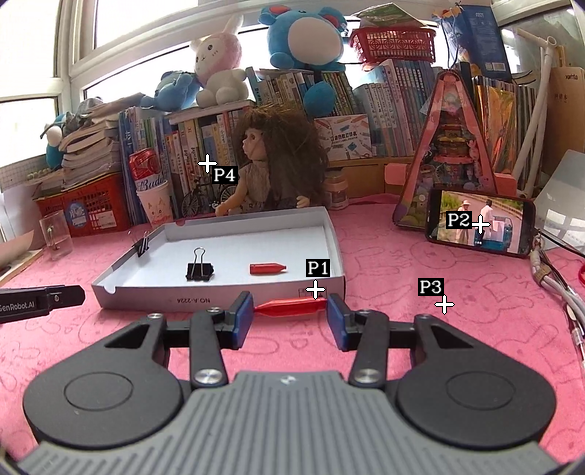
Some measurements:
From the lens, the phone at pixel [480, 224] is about 310 mm away.
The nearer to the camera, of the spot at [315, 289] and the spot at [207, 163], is the spot at [315, 289].
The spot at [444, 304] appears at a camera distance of 232 mm.
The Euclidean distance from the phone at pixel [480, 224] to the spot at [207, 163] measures 582 mm.
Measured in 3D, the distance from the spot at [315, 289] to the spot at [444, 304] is 132 mm.
